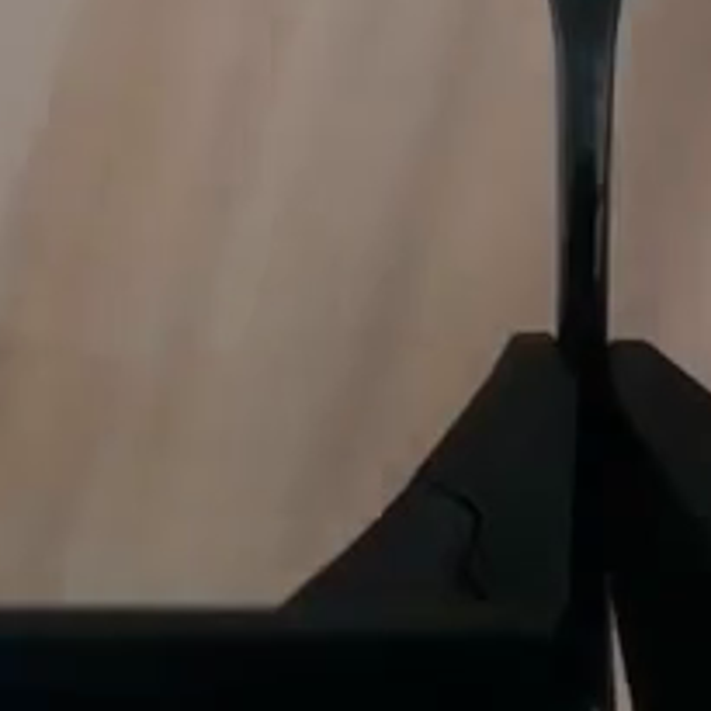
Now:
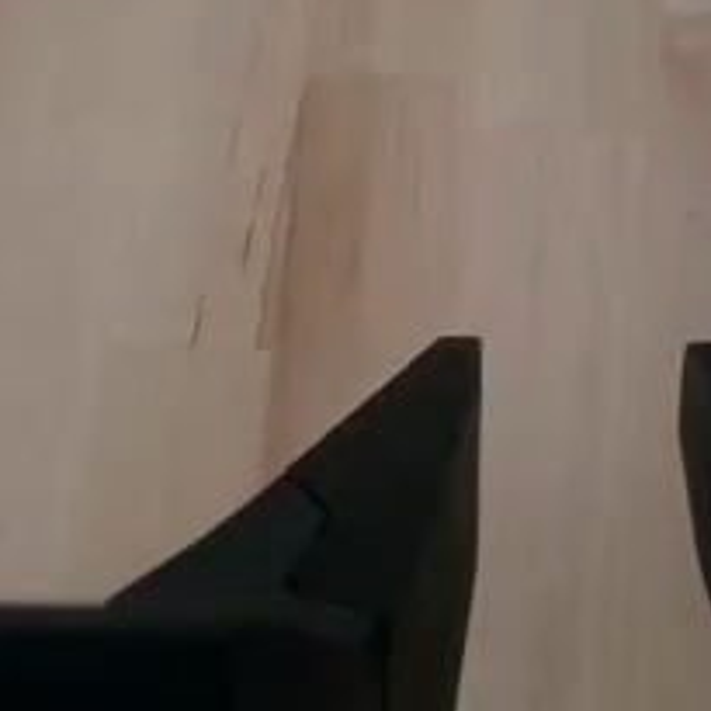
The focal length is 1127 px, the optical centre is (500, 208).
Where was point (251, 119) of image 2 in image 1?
out of view
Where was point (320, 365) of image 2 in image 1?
out of view
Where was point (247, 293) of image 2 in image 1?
out of view
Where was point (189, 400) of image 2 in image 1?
out of view
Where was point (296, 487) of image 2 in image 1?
on the gripper
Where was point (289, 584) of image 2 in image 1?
on the gripper
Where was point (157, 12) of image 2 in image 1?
out of view
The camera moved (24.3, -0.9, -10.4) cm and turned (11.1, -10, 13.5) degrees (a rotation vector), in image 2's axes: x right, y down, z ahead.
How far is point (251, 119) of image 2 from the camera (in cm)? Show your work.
Same point in image 1: out of view, so can't triangulate
Depth ≈ 29.6 cm
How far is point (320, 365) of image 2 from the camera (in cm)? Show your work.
Same point in image 1: out of view, so can't triangulate
Depth ≈ 27.6 cm
